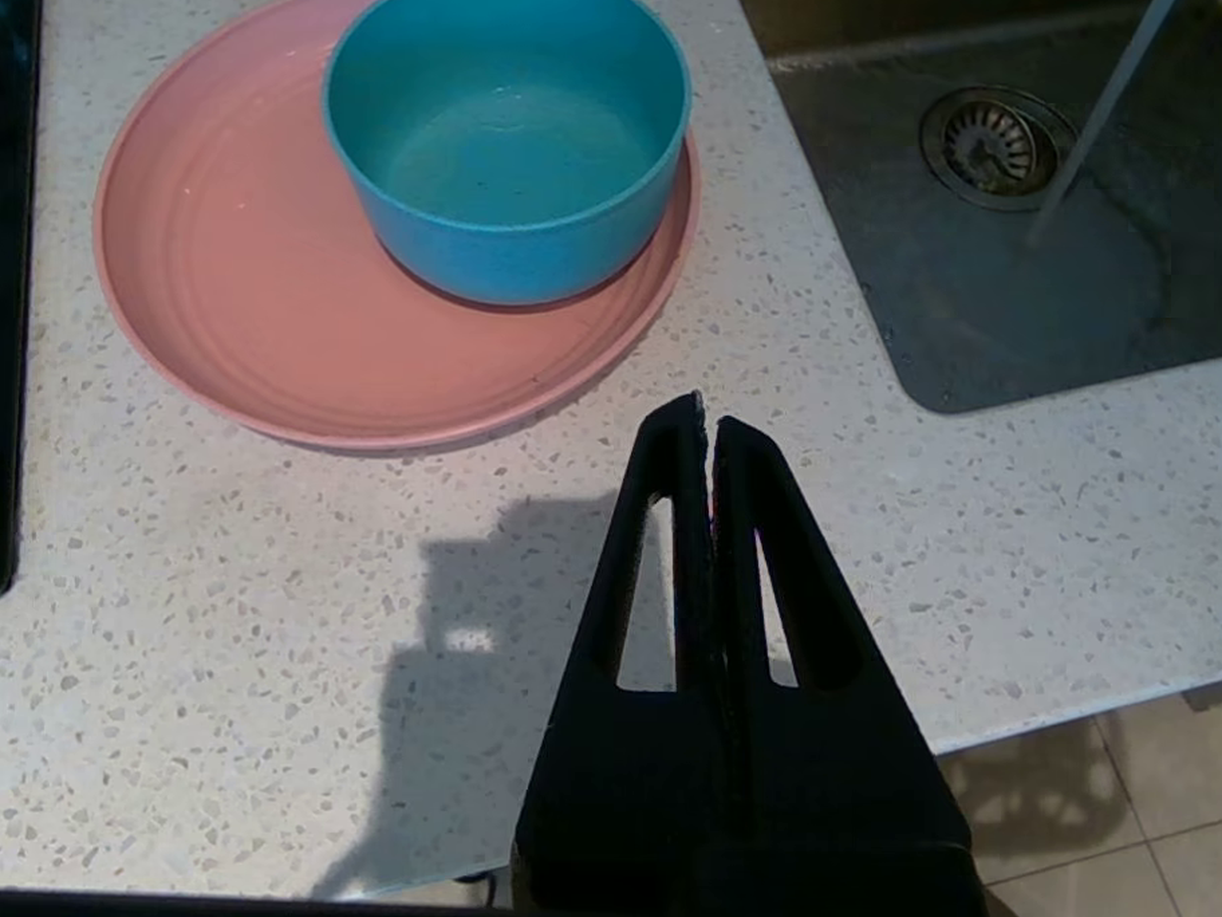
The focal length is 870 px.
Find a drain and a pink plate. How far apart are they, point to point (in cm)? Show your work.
Drain: at (997, 140), depth ≈ 63.5 cm
Pink plate: at (265, 300), depth ≈ 29.4 cm
Gap across the image ≈ 44.4 cm
Depth gap = 63.5 − 29.4 = 34.1 cm
Distance = √(gap across the image² + depth gap²) = √(44.4² + 34.1²) = 56.0 cm
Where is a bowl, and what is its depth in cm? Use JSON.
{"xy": [509, 83], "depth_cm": 31.2}
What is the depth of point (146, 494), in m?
0.28
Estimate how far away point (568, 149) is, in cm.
31.0
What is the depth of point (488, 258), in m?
0.25
